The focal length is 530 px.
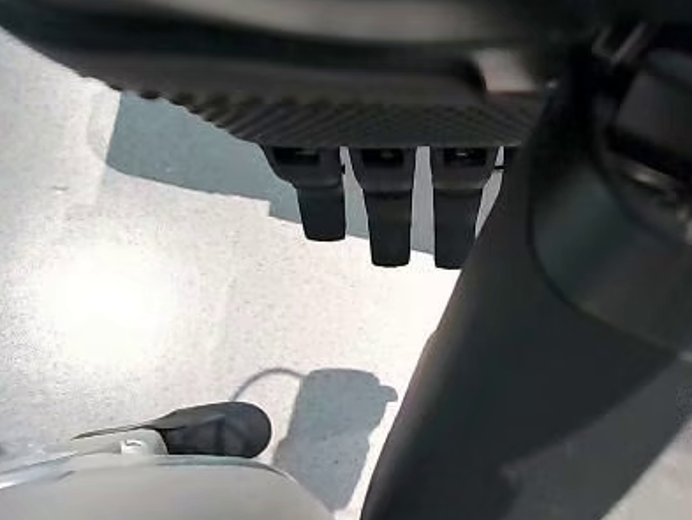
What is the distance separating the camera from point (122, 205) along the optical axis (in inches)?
25.04

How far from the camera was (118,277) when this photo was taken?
0.618m

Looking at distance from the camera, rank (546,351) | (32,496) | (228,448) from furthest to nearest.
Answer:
(228,448), (32,496), (546,351)

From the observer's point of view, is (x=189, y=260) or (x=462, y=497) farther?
(x=189, y=260)

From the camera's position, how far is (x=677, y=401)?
0.192ft

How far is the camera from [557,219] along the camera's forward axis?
0.056m

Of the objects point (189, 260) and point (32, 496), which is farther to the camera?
point (189, 260)

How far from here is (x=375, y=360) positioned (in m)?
0.644

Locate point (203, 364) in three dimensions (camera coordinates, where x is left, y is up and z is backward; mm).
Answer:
(155, -116, -609)

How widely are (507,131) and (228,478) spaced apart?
102mm

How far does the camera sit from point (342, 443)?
612 millimetres

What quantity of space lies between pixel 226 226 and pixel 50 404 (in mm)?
256

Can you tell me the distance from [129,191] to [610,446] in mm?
643

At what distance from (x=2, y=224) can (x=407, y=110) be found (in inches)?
25.39

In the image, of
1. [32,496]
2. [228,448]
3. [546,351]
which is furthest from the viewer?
[228,448]

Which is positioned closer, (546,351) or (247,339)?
(546,351)

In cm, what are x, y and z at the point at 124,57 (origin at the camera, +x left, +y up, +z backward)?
(2.2, 2.0, -6.1)

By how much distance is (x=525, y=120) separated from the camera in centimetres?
7.6

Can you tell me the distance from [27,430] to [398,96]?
0.631 meters

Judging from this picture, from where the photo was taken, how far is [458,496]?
7.4 centimetres

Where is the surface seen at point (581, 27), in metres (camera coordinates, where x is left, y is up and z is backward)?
(-0.023, 0.022, -0.052)

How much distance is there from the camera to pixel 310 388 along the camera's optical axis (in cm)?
62.1
